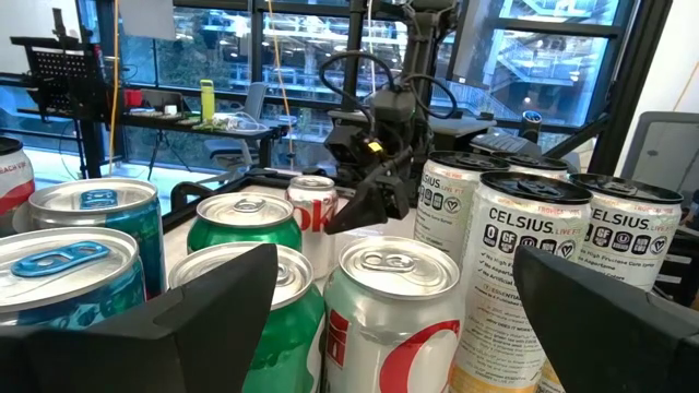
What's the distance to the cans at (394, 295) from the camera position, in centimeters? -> 14.1 centimeters, roughly.
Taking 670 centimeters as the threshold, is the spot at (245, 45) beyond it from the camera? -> no
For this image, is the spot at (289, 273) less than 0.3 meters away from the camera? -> yes
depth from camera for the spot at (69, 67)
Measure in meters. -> Close to 2.014 meters.
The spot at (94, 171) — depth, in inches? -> Estimated at 100.4 inches.
